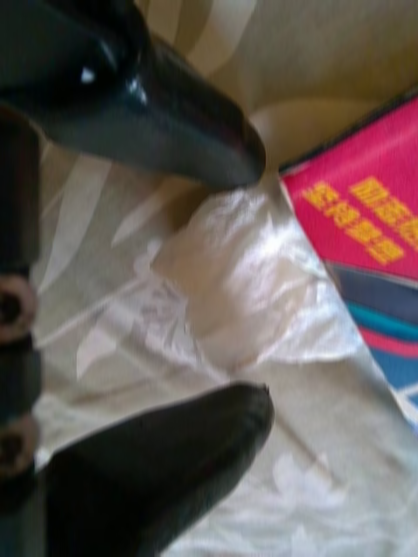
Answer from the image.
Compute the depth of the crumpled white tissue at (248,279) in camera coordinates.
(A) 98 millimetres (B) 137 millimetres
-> A
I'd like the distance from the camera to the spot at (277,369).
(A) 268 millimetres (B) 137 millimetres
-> B
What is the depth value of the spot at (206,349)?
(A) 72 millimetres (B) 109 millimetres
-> B
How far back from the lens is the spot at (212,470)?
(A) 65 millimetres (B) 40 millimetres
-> A
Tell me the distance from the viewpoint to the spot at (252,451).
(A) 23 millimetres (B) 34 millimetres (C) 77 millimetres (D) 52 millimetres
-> C
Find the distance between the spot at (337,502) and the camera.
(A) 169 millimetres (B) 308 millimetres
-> A
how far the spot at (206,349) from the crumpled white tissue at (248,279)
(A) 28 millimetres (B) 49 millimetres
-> A
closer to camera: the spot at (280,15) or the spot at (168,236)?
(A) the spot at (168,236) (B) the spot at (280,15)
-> B
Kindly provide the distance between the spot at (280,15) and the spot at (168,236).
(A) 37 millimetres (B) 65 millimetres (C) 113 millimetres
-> B
